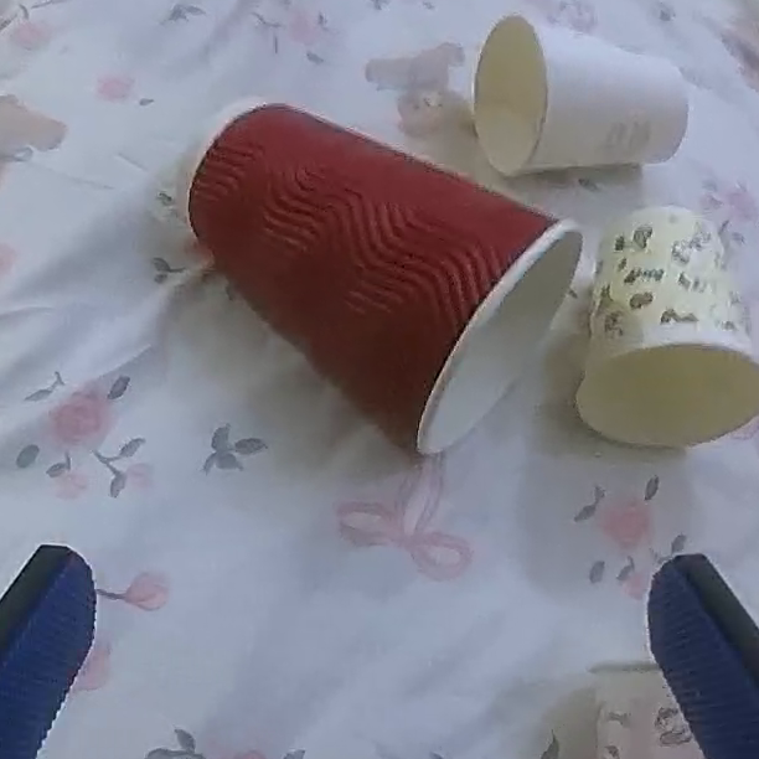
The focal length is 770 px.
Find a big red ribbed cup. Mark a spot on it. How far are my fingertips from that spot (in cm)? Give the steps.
Where the fingertips would meet: at (368, 553), depth ≈ 13.1 cm
Big red ribbed cup: at (366, 266), depth ≈ 22.4 cm
Forward = object depth - fingertip depth = 22.4 - 13.1 = 9.3 cm
Right of the fingertips ≈ -0.1 cm
Down from the fingertips ≈ -6.1 cm
Straight-line distance = √(forward² + right² + down²) = √(9.3² + (-0.1)² + (-6.1)²) = 11.1 cm
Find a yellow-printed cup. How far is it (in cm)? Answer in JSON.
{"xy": [670, 328], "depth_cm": 23.7}
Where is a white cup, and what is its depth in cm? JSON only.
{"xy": [583, 98], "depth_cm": 29.2}
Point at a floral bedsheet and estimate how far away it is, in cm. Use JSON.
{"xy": [242, 613], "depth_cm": 22.3}
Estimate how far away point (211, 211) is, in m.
0.258
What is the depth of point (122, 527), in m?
0.227
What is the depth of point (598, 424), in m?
0.276
